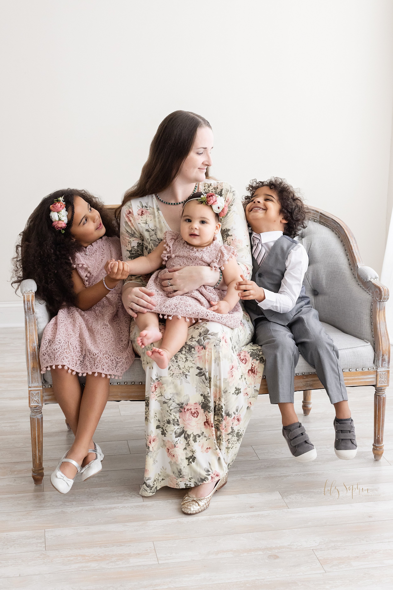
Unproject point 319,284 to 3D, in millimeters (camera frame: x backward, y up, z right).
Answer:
(-2320, 46, 522)

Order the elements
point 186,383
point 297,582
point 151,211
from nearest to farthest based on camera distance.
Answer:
point 297,582
point 186,383
point 151,211

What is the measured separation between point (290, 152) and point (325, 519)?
2.79 m

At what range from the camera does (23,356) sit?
3.32 metres

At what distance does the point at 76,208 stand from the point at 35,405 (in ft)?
2.41

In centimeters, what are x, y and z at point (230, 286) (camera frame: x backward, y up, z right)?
(-197, 3, 12)

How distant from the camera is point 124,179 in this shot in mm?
3834

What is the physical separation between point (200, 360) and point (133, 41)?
2678 mm

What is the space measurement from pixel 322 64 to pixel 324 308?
2272mm

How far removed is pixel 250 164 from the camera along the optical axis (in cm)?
391

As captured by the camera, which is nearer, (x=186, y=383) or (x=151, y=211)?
(x=186, y=383)

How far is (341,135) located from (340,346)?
2395 mm

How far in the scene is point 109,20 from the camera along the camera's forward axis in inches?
141

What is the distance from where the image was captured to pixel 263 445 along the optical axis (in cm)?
227

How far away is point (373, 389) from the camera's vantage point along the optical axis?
277cm

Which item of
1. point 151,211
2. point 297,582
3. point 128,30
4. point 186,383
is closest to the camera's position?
point 297,582

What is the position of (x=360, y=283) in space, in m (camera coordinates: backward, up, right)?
(-2.17, 0.04, 0.65)

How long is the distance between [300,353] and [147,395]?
58 centimetres

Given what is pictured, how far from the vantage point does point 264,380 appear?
1.94 meters

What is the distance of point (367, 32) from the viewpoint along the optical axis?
3791mm

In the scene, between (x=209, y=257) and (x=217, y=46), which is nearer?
(x=209, y=257)

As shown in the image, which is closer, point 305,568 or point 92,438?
point 305,568

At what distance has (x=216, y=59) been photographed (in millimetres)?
3721
